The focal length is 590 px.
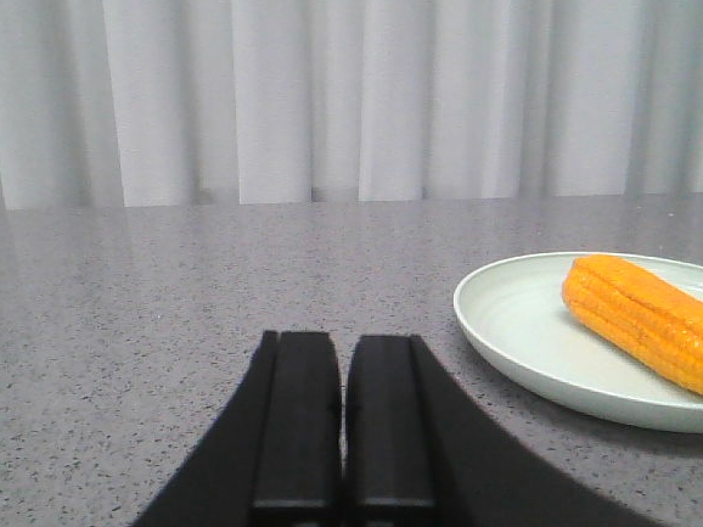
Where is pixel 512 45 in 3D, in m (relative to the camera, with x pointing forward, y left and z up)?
(0.650, -0.177, 0.239)

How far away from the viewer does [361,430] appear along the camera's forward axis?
0.088 metres

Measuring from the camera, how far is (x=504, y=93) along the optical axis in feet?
2.180

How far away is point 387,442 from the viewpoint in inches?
3.35

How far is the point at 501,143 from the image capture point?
685mm

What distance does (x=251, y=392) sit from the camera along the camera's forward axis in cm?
9.3

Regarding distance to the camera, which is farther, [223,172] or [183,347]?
[223,172]

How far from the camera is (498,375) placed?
1.080 ft

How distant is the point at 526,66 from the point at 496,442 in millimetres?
664

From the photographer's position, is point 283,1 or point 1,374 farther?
point 283,1

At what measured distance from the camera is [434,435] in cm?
8.2

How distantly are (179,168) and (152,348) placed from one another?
0.383m

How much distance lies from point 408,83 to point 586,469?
1.662 ft

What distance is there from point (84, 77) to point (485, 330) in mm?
563

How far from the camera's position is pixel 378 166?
701 mm

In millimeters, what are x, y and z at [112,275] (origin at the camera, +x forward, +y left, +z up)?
(496, 198, -10)

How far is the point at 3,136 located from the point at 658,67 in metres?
0.754

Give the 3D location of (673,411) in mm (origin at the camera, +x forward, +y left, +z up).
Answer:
(253, -133, -61)

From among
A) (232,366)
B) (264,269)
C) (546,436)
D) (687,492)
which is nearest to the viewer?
(687,492)

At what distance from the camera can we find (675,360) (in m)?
0.302

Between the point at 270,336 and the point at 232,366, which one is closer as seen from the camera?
the point at 270,336

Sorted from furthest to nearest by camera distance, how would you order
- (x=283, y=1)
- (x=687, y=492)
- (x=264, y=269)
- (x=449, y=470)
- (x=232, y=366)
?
(x=283, y=1) → (x=264, y=269) → (x=232, y=366) → (x=687, y=492) → (x=449, y=470)
